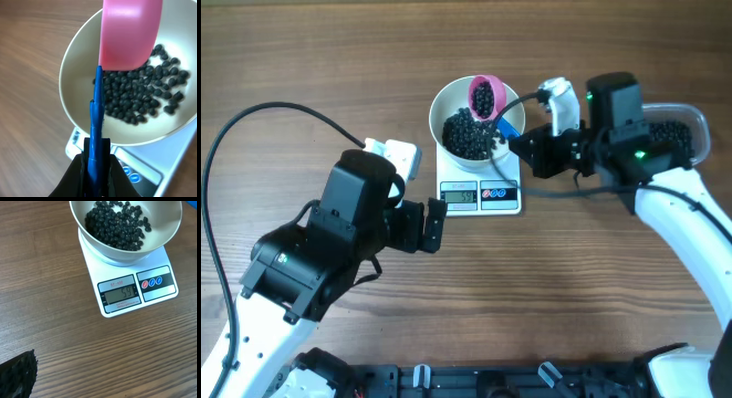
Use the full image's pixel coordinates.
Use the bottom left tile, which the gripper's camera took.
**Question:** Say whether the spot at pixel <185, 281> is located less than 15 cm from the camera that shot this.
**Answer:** No

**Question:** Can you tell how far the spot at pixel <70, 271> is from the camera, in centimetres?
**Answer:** Depth: 33.4 cm.

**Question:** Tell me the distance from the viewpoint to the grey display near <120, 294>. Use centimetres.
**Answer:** About 31.1 cm from the camera.

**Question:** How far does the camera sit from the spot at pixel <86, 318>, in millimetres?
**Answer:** Depth: 318 mm.

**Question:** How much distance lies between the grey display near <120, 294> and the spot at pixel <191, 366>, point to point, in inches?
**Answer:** roughly 7.5 in

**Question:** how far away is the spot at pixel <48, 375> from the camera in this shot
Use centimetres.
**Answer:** Maybe 29.8 cm.

